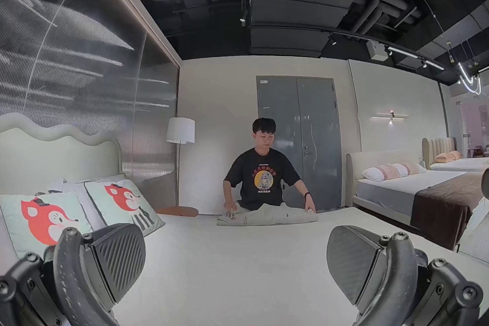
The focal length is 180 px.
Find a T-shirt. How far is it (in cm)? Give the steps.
Pixel: (260, 173)
Edges: (240, 192), (289, 161)
Size in the image = sqrt((289 - 240)^2 + (192 - 161)^2) = 58 px
True size ≈ 50.5 cm
Depth = focal length * true size / size in the image = 180 * 50.5 / 58 = 156.7 cm
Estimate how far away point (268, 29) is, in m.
2.297
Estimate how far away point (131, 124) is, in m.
1.639
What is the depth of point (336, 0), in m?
1.511
